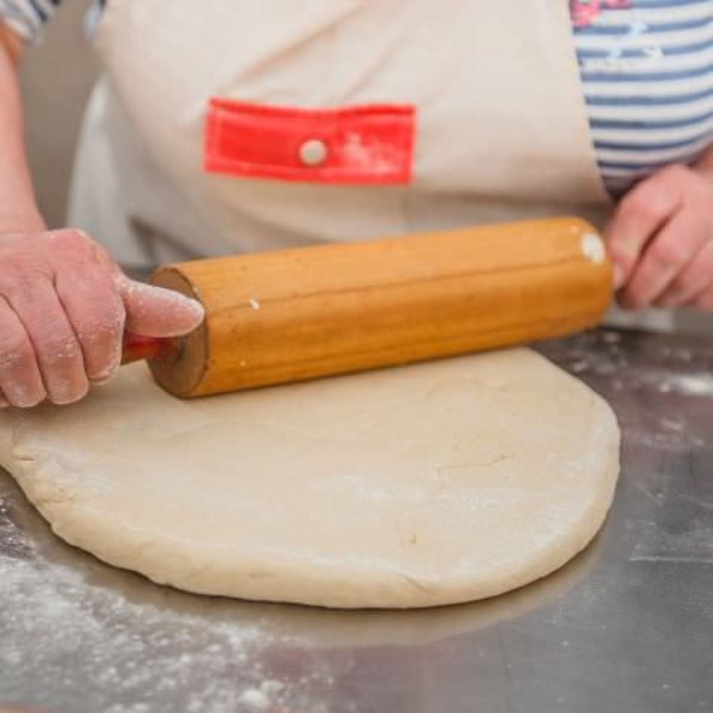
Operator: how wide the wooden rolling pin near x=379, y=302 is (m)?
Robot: 0.08 m.
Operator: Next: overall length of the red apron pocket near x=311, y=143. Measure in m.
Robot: 0.14 m.
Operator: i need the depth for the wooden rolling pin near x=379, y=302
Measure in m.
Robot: 1.25 m.
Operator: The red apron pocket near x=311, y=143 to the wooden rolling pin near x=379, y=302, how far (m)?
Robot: 0.17 m.
